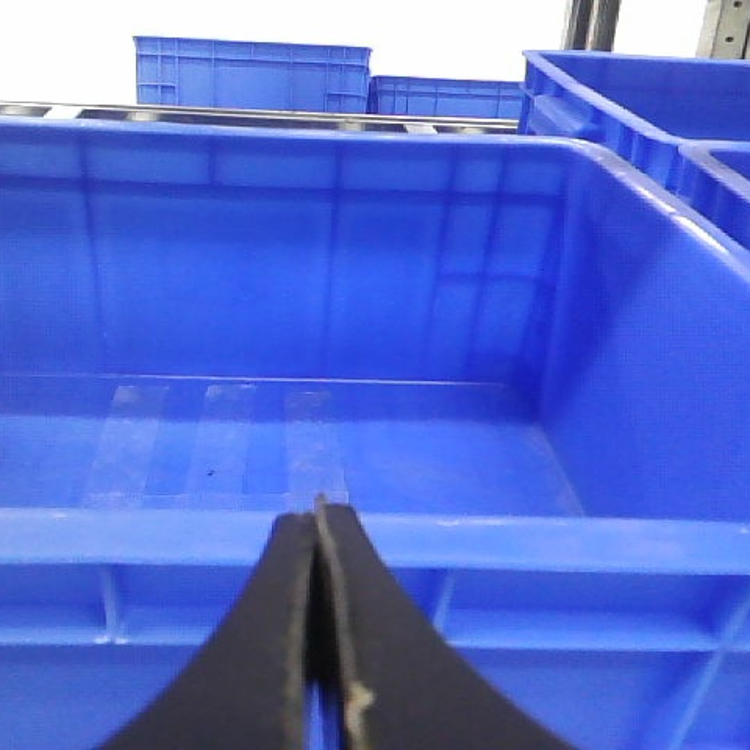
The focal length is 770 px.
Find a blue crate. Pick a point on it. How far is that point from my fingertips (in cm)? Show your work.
Where the fingertips would meet: at (321, 568), depth ≈ 11.7 cm
Blue crate: at (178, 71), depth ≈ 141.7 cm
Ahead = object depth − fingertip depth = 141.7 − 11.7 = 130.0 cm
Right of the fingertips ≈ -22.7 cm
Down from the fingertips ≈ -55.6 cm
Straight-line distance = √(ahead² + right² + down²) = √(130.0² + (-22.7)² + (-55.6)²) = 143.2 cm
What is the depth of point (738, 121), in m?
0.755
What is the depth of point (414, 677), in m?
0.071
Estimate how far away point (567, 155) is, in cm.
42.6
